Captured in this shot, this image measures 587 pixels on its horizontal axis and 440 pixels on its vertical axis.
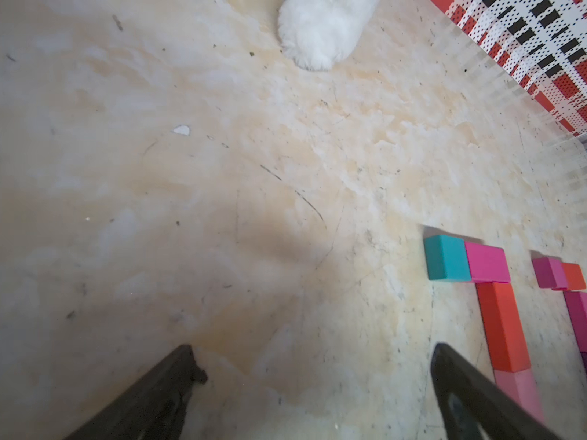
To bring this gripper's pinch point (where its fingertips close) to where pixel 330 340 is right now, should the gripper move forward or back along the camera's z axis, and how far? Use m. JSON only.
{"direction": "forward", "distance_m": 0.036}

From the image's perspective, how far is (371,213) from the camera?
6.65 inches

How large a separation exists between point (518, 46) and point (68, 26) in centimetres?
65.4

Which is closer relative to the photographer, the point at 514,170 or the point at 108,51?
the point at 108,51

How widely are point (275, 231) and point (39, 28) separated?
130 mm

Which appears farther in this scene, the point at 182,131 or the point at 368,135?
the point at 368,135

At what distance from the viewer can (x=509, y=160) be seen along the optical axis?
1.000 feet

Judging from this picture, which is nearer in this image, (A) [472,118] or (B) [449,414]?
(B) [449,414]

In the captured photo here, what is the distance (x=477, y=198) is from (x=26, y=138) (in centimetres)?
32.2

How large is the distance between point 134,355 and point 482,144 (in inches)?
14.31

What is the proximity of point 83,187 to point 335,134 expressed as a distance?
140 mm

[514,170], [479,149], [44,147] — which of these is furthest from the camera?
[514,170]

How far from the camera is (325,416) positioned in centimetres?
12.0

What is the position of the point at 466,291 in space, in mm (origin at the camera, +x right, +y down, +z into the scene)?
(142, 55, 193)

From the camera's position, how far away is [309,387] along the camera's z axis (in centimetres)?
12.0

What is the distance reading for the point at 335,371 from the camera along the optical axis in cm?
12.8

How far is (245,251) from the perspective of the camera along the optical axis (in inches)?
4.89

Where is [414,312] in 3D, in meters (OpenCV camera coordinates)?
(0.082, 0.059, 0.162)

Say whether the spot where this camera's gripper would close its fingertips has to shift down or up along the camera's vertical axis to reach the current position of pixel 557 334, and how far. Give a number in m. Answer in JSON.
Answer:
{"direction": "down", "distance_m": 0.063}

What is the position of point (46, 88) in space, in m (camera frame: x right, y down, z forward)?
(-0.100, -0.050, 0.108)

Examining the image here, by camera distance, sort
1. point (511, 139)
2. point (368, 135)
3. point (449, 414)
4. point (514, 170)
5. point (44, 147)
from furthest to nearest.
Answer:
point (511, 139), point (514, 170), point (368, 135), point (44, 147), point (449, 414)

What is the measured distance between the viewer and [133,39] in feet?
0.421

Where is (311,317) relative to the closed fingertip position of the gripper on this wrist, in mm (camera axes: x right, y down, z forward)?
(3, -2, 35)

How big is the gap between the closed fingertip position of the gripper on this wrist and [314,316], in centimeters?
3.6

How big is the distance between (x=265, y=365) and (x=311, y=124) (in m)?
0.135

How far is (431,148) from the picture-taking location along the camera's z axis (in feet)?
0.742

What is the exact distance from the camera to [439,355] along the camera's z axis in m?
0.087
